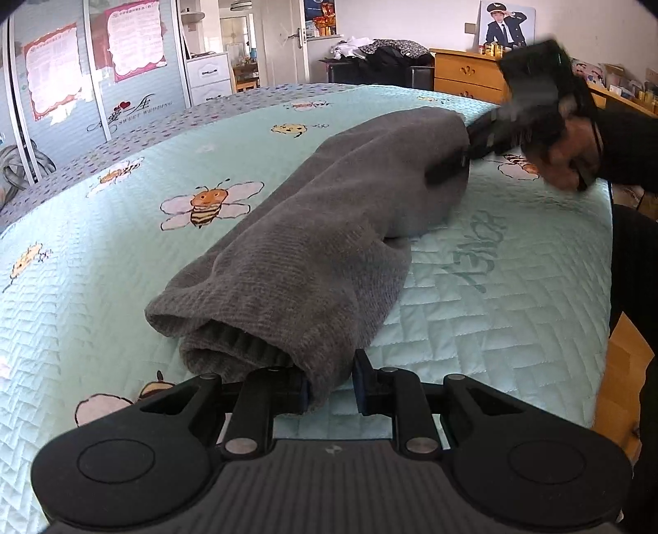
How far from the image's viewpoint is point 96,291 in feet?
0.802

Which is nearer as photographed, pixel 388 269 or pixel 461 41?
pixel 388 269

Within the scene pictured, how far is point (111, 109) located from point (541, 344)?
8.312ft

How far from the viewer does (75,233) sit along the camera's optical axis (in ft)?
1.163

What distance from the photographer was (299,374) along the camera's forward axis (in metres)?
0.115

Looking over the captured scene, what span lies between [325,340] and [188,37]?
3.137 m

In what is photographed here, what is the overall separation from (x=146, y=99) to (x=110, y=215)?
208.9cm

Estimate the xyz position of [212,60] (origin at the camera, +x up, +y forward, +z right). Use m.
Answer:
(1.791, 1.860, -0.969)

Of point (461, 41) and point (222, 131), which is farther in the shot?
point (461, 41)

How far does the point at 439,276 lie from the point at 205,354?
0.562 feet

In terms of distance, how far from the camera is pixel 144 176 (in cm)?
48.7

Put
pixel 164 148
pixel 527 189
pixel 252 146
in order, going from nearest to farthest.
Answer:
pixel 527 189 → pixel 252 146 → pixel 164 148

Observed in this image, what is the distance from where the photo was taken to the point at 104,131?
5.092ft

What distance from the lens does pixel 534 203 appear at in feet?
1.031

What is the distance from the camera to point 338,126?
1.978ft

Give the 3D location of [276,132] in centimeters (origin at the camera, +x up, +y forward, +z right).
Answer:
(32.0, 59.3, -11.9)

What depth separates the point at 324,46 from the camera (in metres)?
2.245

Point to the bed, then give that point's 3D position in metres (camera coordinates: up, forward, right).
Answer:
(513, 328), at (-0.031, 0.181, 0.122)
